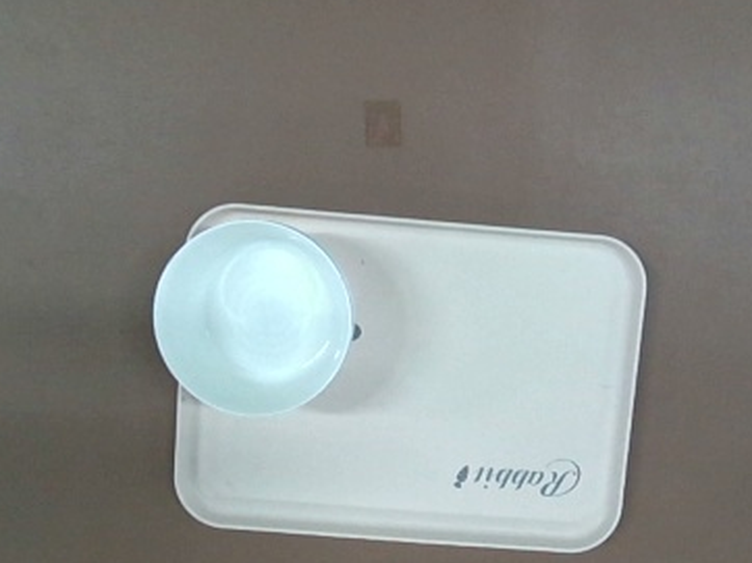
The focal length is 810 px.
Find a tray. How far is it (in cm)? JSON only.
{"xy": [472, 424], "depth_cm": 55.8}
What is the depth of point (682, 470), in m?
0.570
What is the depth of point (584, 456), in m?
0.563
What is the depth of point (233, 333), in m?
0.525
